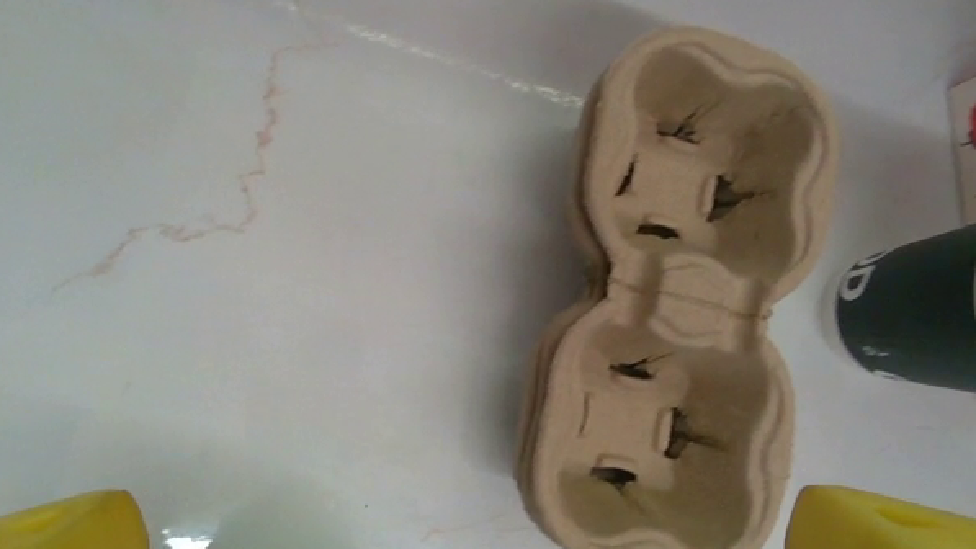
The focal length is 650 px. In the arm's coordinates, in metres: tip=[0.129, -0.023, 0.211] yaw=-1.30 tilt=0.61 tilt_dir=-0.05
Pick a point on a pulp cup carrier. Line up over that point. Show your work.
Pulp cup carrier: at (674, 325)
Going straight down, the gripper lands at: (368, 414)
Offset right in the image: about 0.114 m
Offset up in the image: about 0.036 m
Image right, in the arm's axes = (cos(yaw), sin(yaw)) = (cos(-1.30), sin(-1.30)) = (0.267, -0.964)
Image up, in the arm's axes = (-sin(yaw), cos(yaw)) = (0.964, 0.267)
Move = offset right * image right + offset up * image up = 0.114 * (0.267, -0.964) + 0.036 * (0.964, 0.267) = (0.065, -0.100) m
Goal = tip + move = (0.129, -0.023) + (0.065, -0.100) = (0.194, -0.123) m
Distance to move = sqrt(0.065^2 + (-0.100)^2) = 0.119 m
Lined up before the move (within 0.02 m)? 0.119 >= 0.02, so no
